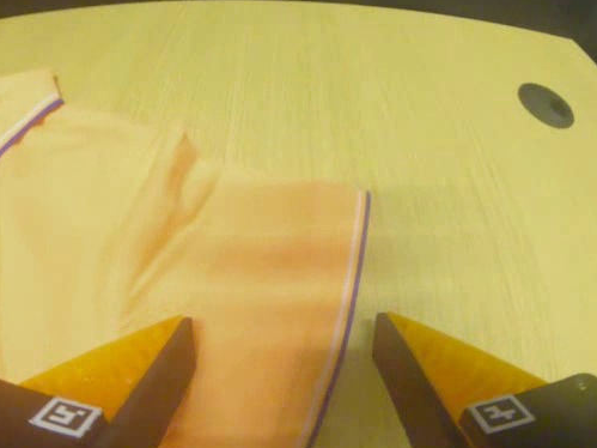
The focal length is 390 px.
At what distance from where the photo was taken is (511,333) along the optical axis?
16.3 centimetres

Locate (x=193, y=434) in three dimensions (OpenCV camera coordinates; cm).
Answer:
(-4.0, 9.9, 13.1)

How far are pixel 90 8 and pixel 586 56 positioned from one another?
1.929 ft

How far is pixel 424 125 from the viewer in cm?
23.8

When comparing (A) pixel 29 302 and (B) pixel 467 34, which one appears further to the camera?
(B) pixel 467 34

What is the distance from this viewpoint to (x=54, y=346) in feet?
0.463

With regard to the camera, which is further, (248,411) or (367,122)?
(367,122)

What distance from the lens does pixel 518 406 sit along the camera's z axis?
0.075 m

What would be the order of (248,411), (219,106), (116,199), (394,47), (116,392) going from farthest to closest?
(394,47), (219,106), (116,199), (248,411), (116,392)

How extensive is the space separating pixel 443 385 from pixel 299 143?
0.552ft

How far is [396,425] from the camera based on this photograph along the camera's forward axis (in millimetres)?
140

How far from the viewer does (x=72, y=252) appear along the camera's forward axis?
16.8cm

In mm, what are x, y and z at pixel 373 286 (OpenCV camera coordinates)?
(35, 34, 175)

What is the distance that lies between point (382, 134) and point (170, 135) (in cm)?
13.1

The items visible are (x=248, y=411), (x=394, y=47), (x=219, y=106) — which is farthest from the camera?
(x=394, y=47)

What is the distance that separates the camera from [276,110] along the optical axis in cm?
23.5

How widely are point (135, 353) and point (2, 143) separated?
0.184 metres

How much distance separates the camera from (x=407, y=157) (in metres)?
0.220

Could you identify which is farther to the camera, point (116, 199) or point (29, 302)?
point (116, 199)

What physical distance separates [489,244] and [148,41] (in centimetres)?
30.8

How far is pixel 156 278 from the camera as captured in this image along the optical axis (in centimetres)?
16.7

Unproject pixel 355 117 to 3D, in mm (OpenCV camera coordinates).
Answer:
(38, -76, 236)

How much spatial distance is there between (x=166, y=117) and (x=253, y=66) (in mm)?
84
